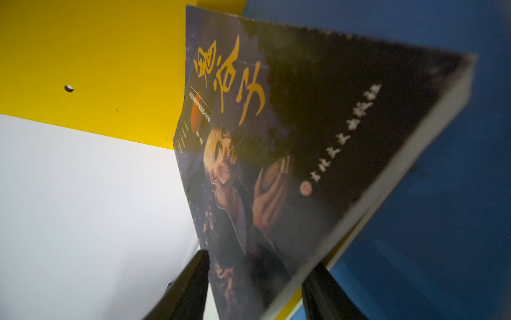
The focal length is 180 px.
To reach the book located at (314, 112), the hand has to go right.
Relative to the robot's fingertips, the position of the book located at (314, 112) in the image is higher.
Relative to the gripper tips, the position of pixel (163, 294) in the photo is lower.
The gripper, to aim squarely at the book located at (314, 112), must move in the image up.
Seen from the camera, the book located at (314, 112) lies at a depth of 6.3 centimeters.
